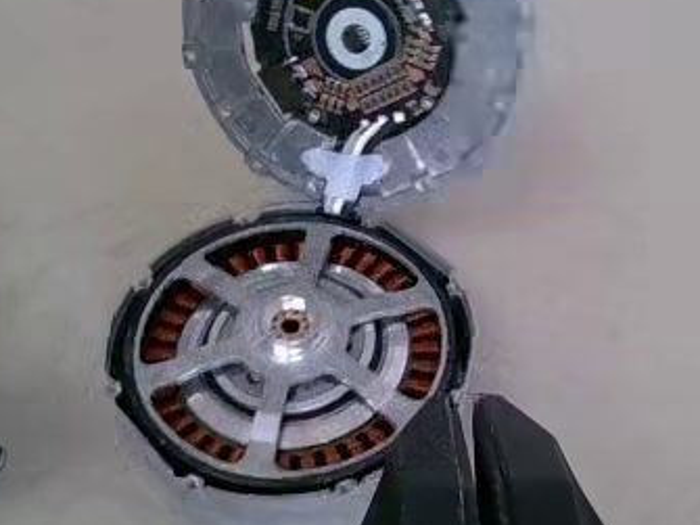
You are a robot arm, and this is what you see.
What is the depth value of the spot at column 345, row 170? Tell me briefly.
=> Somewhere near 0.225 meters.
How far is the spot at column 372, row 82 from where the picture was taken? Tell me briefly.
=> 0.214 meters or so.
Find the depth of the spot at column 287, row 302. Tell me briefly.
=> Approximately 0.216 meters.
What's farther from the viewpoint: the spot at column 228, row 362 or the spot at column 469, row 486? Answer in a sentence.
=> The spot at column 228, row 362 is further away.
Please report the distance between the lens and the spot at column 425, row 30. Tell me briefly.
=> Around 0.206 meters.
Can you tell if the spot at column 372, row 314 is more than 0.5 meters away from the camera? Answer yes or no.
=> no
Any idea how far the spot at column 345, row 170 is from the spot at column 469, row 486? Answer in a sentence.
=> I get 0.153 meters.
Based on this photo, what's the distance between the spot at column 228, row 362 and the spot at column 372, row 314? Answer in a sentence.
=> I get 0.039 meters.
